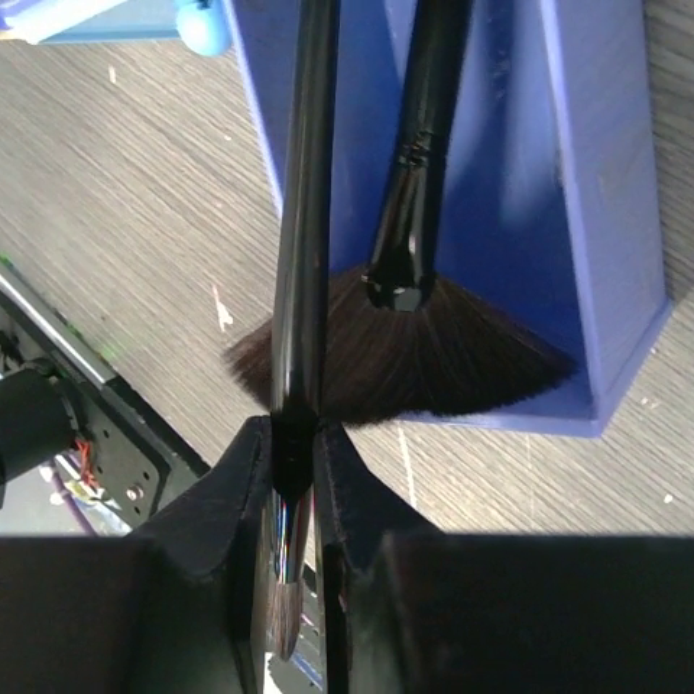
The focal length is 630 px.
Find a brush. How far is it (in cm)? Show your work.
Location: (301, 288)
Opposite edges: (273, 327), (325, 330)
Apparent size = sqrt((325 - 273)**2 + (330 - 327)**2) = 52 px
Actual size ~ 1.1 cm
Depth = focal length * actual size / apparent size = 630 * 1.1 / 52 = 13.3 cm
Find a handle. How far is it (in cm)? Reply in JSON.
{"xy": [399, 275], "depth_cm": 15.5}
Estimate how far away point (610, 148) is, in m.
0.13
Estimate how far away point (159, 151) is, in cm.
28.6
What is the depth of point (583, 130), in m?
0.12
